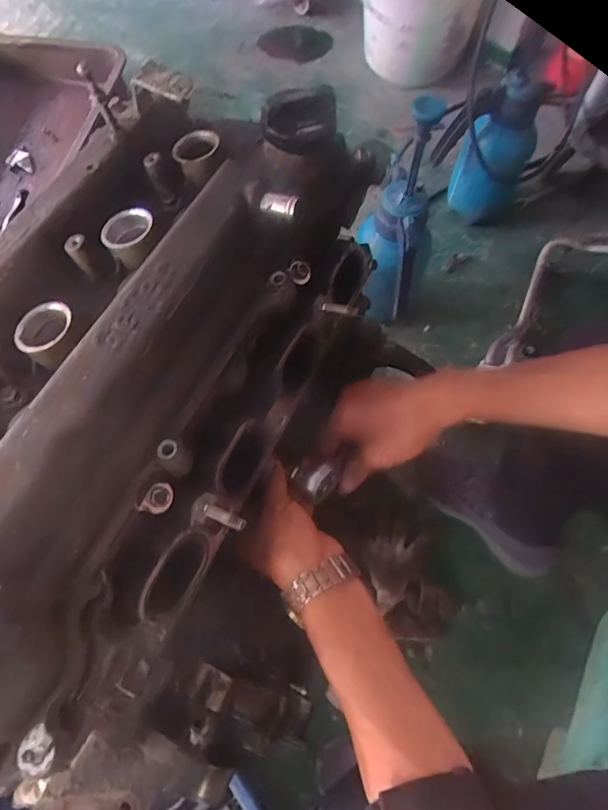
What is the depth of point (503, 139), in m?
0.93
